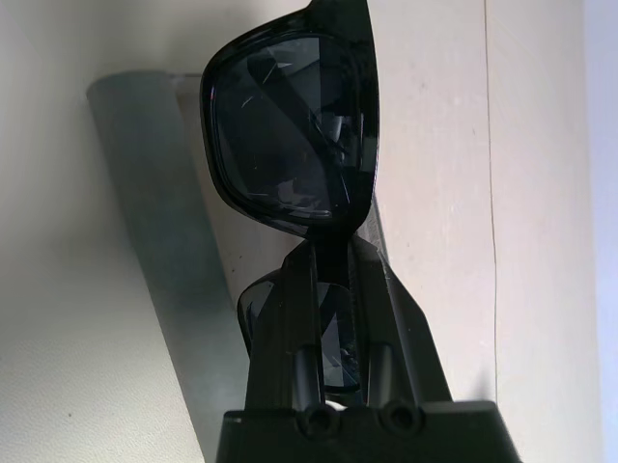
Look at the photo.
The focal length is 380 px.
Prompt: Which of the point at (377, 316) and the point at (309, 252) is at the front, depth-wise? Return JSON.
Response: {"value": "point at (377, 316)"}

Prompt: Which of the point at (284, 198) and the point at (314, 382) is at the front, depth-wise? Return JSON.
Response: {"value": "point at (314, 382)"}

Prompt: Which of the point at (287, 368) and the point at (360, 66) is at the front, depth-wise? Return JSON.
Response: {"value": "point at (287, 368)"}

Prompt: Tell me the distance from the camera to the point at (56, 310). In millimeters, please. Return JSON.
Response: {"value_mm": 134}

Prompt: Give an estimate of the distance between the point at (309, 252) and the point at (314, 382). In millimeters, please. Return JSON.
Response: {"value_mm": 48}

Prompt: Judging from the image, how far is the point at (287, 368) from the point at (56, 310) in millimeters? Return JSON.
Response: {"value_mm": 100}

